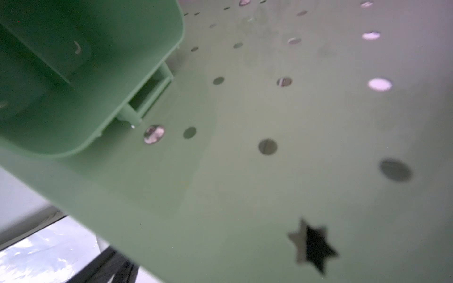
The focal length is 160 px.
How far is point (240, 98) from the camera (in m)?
0.075
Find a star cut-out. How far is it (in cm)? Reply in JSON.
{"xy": [307, 239], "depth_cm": 4.8}
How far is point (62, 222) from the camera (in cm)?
13.3
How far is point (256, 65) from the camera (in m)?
0.084
